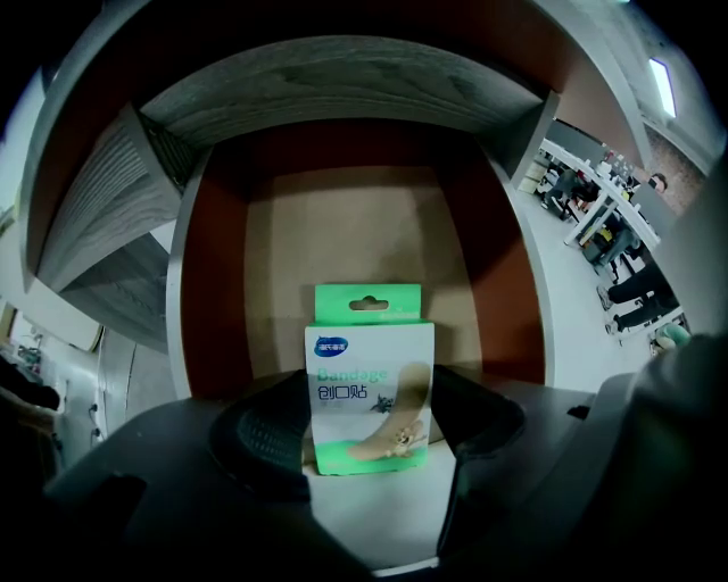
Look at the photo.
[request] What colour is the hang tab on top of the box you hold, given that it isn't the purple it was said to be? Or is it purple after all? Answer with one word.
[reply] Green
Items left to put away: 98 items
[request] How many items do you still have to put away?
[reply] 98 items
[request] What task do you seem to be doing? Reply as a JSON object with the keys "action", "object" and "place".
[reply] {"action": "putting in or taking out", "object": "bandage box", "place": "open compartment"}
[request] Tell me the distance from the viewpoint to the bandage box at <367, 341>. In m, please. Roughly is fine.
[reply] 0.08 m.
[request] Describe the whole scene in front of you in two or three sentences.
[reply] My dark gripper fingers are on either side of a green and white box with a hang tab, in front of an open compartment with reddish-brown sides and a tan base. Grey wood-grain panels surround the compartment. Off to the right is a room with white desks and people.
[request] Which is the closer of the two, the open drawer at <217, 294> or the point at <329, 222>?
[reply] The open drawer at <217, 294>.
